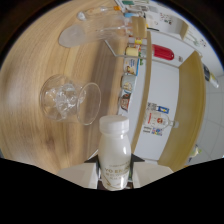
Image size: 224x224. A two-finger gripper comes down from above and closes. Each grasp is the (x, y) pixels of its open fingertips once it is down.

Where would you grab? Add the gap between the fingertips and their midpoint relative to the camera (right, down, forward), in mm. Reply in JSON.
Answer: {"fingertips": [[67, 128], [78, 74]], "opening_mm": 87, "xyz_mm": [-61, -17, 121]}

